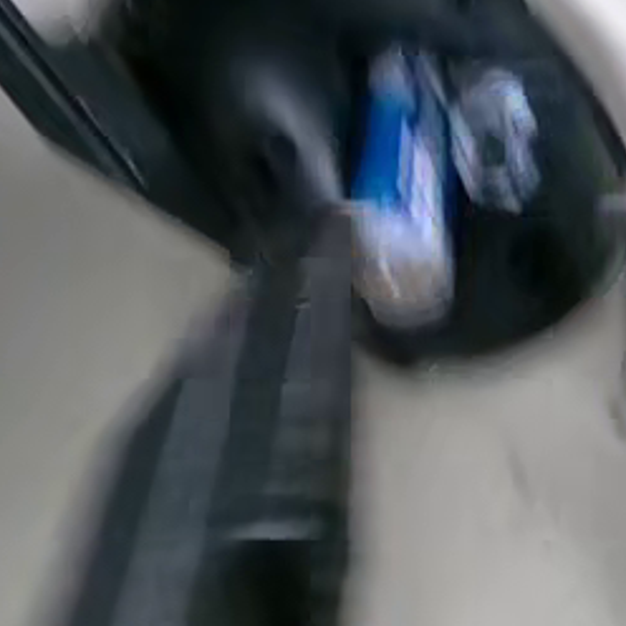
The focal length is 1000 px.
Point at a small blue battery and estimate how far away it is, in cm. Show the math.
Position in the image: (405, 170)
Edge pixels: (397, 49), (405, 326)
Size in pixels = √((405 - 397)² + (326 - 49)²) = 277 px
True size ≈ 4.3 cm
Depth = focal length · true size / size in pixels = 1000 · 4.3 / 277 = 15.5 cm
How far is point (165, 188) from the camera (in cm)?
15.9
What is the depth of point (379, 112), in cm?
14.9
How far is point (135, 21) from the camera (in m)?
0.172
